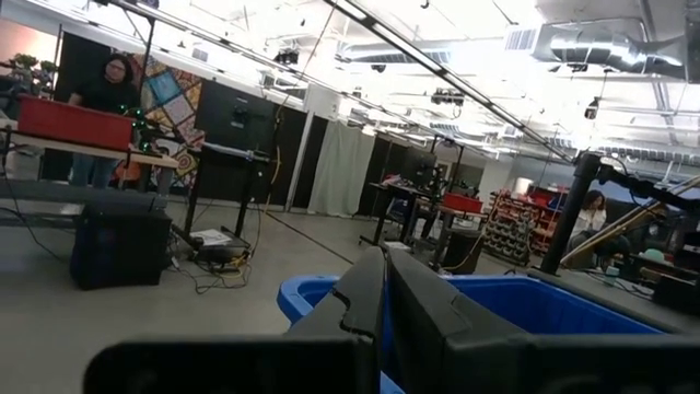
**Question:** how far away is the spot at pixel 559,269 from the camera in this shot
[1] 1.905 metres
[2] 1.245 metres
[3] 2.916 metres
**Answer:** 2

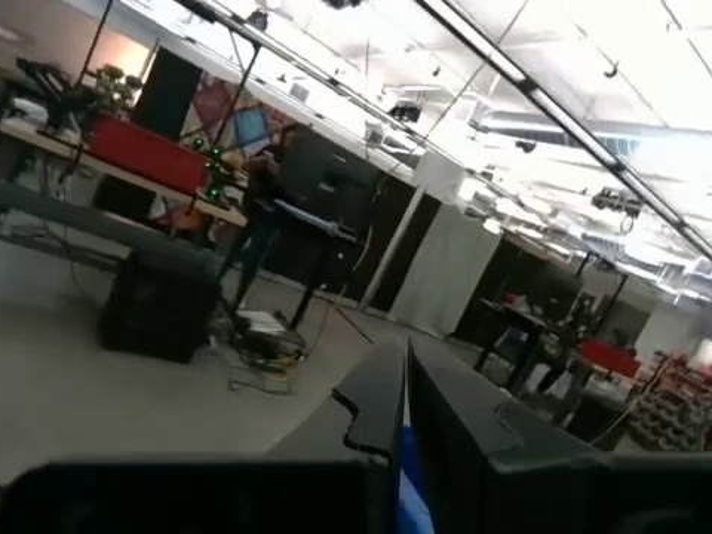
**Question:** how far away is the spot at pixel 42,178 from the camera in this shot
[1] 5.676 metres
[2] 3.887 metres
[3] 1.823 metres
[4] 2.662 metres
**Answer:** 4

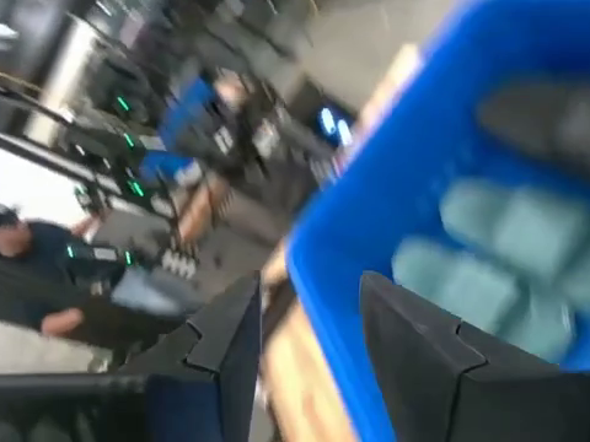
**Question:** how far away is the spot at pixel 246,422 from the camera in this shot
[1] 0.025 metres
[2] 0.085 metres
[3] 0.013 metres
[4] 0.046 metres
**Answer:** 2

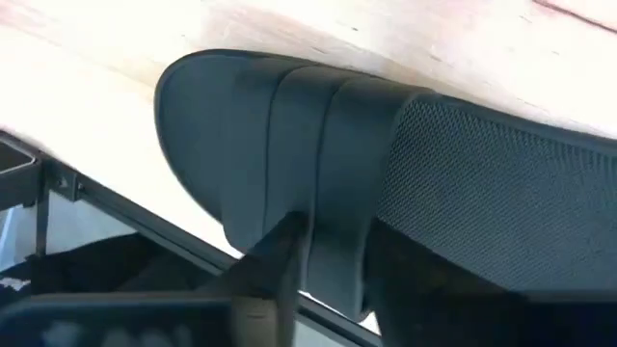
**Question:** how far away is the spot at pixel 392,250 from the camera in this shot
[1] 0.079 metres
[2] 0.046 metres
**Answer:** 1

